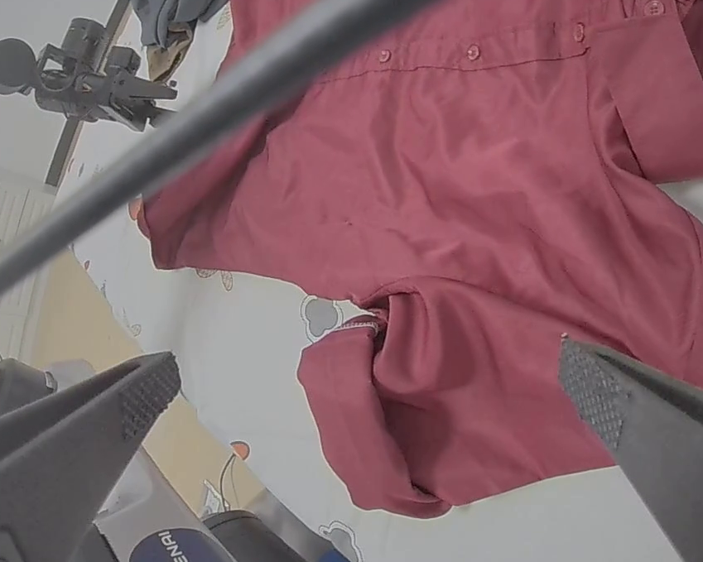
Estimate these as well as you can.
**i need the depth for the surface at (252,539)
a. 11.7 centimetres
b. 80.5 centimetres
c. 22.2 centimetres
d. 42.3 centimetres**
d

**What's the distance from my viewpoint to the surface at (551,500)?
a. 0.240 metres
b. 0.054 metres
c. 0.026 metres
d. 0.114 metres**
a

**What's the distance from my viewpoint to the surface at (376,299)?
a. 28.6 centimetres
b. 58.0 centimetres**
a

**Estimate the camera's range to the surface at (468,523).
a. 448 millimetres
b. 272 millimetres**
b

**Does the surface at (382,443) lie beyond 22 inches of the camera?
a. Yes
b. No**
b

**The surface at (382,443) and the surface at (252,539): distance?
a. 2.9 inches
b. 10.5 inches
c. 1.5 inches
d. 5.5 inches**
b

